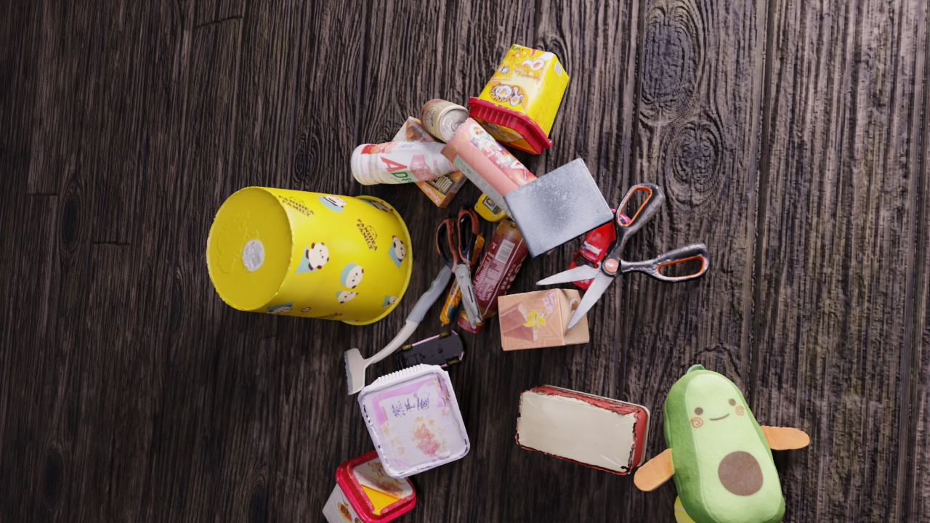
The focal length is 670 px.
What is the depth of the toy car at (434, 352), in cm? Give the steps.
Opposite edges: (396, 366), (463, 344)
Physical size ≈ 11.3 cm
Size in pixels = √((463 - 396)² + (366 - 344)²) = 71 px
Distance from the camera = focal length · physical size / size in pixels = 670 · 11.3 / 71 = 106.6 cm
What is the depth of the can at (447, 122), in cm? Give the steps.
Opposite edges: (456, 103), (430, 134)
Physical size ≈ 6.2 cm
Size in pixels = √((456 - 430)² + (134 - 103)²) = 40 px
Distance from the camera = focal length · physical size / size in pixels = 670 · 6.2 / 40 = 103.8 cm
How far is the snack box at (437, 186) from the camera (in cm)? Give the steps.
Opposite edges: (400, 128), (454, 197)
Physical size ≈ 14.4 cm
Size in pixels = √((454 - 400)² + (197 - 128)²) = 88 px
Distance from the camera = focal length · physical size / size in pixels = 670 · 14.4 / 88 = 109.6 cm
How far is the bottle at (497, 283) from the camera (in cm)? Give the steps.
Opposite edges: (515, 223), (461, 328)
Physical size ≈ 17.8 cm
Size in pixels = √((515 - 461)² + (328 - 223)²) = 118 px
Distance from the camera = focal length · physical size / size in pixels = 670 · 17.8 / 118 = 101.1 cm
